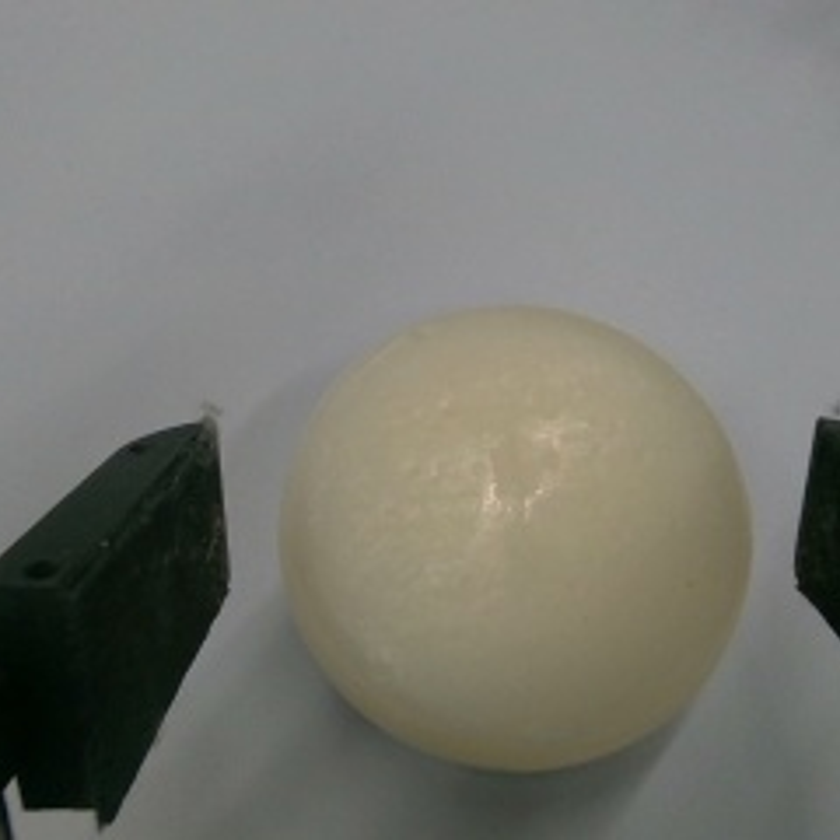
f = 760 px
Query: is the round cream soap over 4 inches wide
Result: No.
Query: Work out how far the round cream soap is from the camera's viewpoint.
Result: Close to 3.9 inches.
